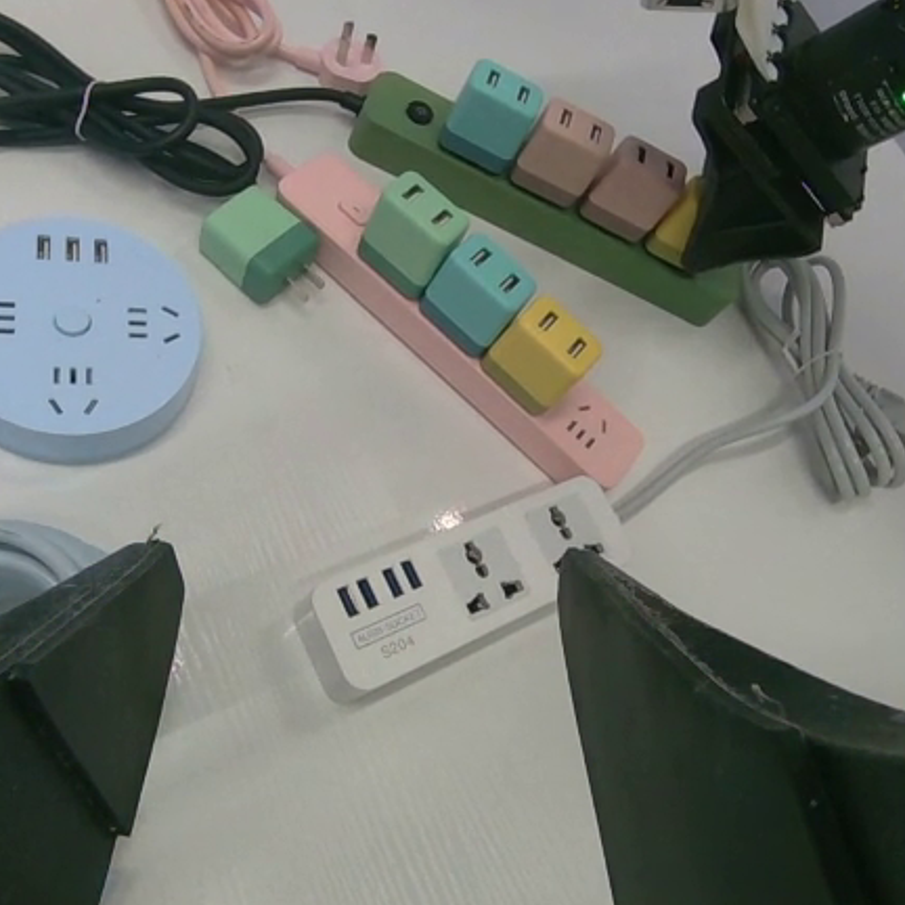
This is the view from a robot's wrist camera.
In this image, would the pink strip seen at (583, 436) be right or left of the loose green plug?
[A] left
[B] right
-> [B] right
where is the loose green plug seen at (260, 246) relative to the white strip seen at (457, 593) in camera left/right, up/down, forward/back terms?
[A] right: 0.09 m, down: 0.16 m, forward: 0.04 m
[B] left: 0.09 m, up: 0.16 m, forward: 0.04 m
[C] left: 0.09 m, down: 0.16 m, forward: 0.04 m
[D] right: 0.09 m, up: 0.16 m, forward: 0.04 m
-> [B] left: 0.09 m, up: 0.16 m, forward: 0.04 m
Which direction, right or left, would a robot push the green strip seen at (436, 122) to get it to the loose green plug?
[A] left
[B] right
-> [A] left
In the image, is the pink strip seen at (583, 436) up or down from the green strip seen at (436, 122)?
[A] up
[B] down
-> [B] down
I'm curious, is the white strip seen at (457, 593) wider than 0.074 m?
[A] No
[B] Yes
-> [A] No
